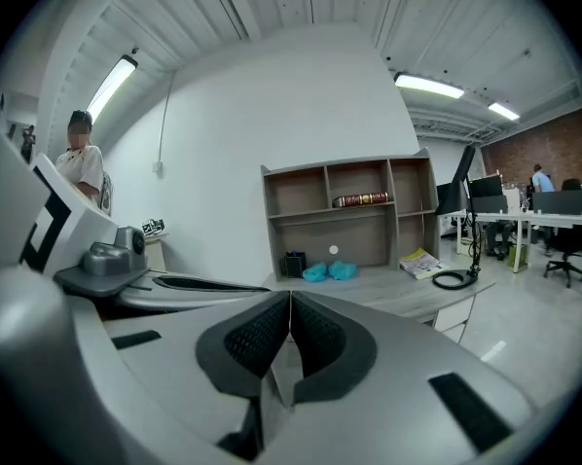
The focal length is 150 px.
Prompt: Of the spot at x=224, y=236 and the spot at x=365, y=161, which sits deeper in the scene?
A) the spot at x=224, y=236 B) the spot at x=365, y=161
Response: A

Prompt: At what distance from the camera does the spot at x=184, y=240 appear?
A) 29.0 centimetres B) 99.2 centimetres C) 15.7 centimetres D) 53.6 centimetres
Response: B

Prompt: How much distance separates the camera from the spot at x=234, y=110?
A) 127.0 centimetres B) 81.3 centimetres
Response: B

Prompt: Where along the depth axis is the spot at x=389, y=116, counting from the camera?
A) 63.5 centimetres B) 118.4 centimetres C) 220.8 centimetres D) 34.1 centimetres
Response: A

Prompt: Is the distance from the camera to the spot at x=260, y=136 smaller than the distance from the camera to the spot at x=230, y=264?
A) No B) Yes
Response: B

